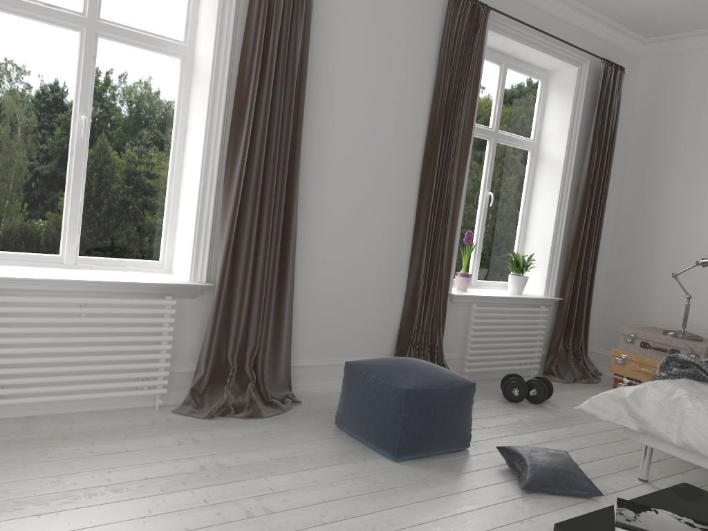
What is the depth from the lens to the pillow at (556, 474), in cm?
294.0
